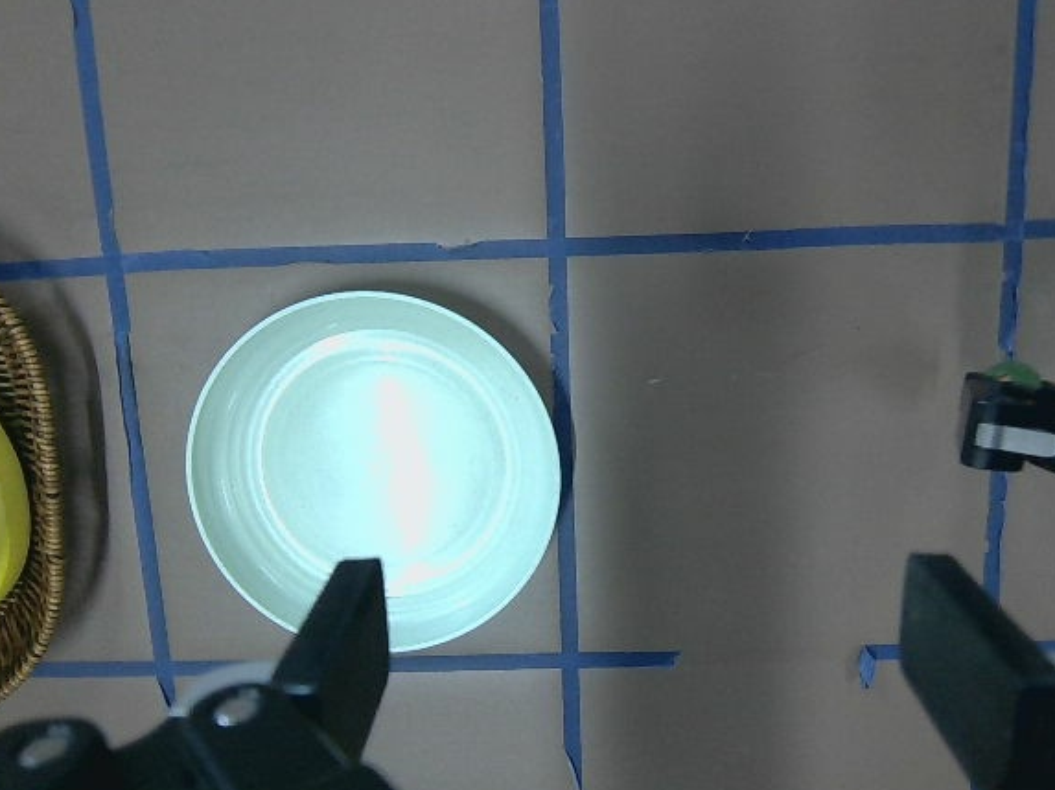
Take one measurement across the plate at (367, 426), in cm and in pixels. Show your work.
Actual size ≈ 19.8 cm
Opposite edges: (190, 432), (557, 503)
Apparent size = sqrt((557 - 190)^2 + (503 - 432)^2) = 374 px
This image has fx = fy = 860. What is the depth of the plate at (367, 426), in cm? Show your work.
Distance from the camera = focal length * actual size / apparent size = 860 * 19.8 / 374 = 45.5 cm
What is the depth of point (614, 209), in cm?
44.5
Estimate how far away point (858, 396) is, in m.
0.46
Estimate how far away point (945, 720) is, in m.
0.13
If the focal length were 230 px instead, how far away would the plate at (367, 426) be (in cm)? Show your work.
Distance from the camera = focal length * actual size / apparent size = 230 * 19.8 / 374 = 12.2 cm
